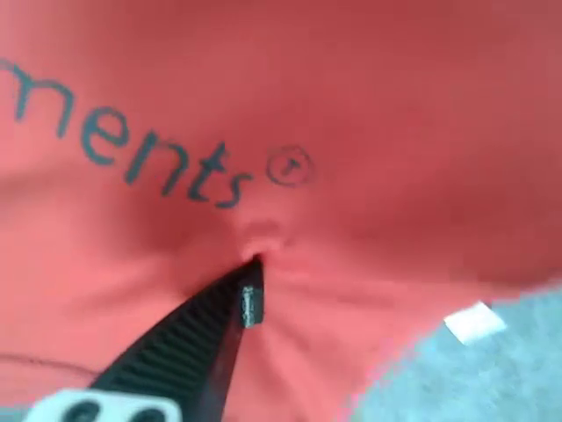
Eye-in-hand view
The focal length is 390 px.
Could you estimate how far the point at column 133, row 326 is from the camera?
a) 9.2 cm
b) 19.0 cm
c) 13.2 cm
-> c) 13.2 cm
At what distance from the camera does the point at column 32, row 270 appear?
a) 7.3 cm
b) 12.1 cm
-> b) 12.1 cm
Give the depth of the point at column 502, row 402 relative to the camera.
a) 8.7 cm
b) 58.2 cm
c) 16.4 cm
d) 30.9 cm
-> c) 16.4 cm
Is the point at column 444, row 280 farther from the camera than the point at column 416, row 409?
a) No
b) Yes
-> a) No
